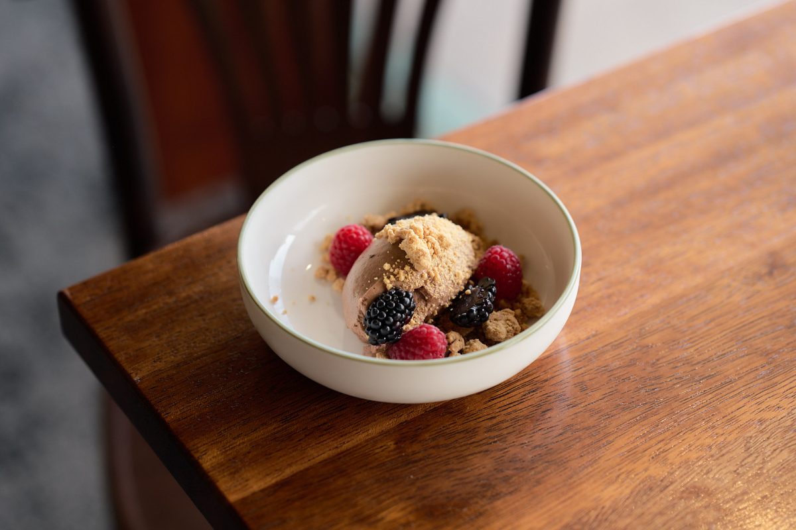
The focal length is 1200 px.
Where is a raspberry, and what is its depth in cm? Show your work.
Pixel: (419, 344)
Edge pixels: (387, 352), (446, 339)
Size in pixels = √((446 - 387)² + (352 - 339)²) = 60 px
Actual size ≈ 2.7 cm
Distance = focal length × actual size / size in pixels = 1200 × 2.7 / 60 = 54.0 cm
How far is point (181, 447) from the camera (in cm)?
53.5
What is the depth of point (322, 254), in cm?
62.2
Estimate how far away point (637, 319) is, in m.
0.593
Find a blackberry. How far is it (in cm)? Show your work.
Pixel: (412, 215)
Edge pixels: (387, 219), (446, 214)
Size in pixels = √((446 - 387)² + (219 - 214)²) = 59 px
Actual size ≈ 3.1 cm
Distance = focal length × actual size / size in pixels = 1200 × 3.1 / 59 = 63.1 cm
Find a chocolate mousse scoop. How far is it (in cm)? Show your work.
Pixel: (410, 268)
Edge pixels: (343, 302), (476, 237)
Size in pixels = √((476 - 343)² + (302 - 237)²) = 148 px
Actual size ≈ 7.0 cm
Distance = focal length × actual size / size in pixels = 1200 × 7.0 / 148 = 56.8 cm
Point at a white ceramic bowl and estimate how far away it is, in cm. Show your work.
Pixel: (386, 190)
Edge pixels: (240, 275), (580, 245)
Size in pixels = √((580 - 240)² + (275 - 245)²) = 341 px
Actual size ≈ 17.1 cm
Distance = focal length × actual size / size in pixels = 1200 × 17.1 / 341 = 60.2 cm
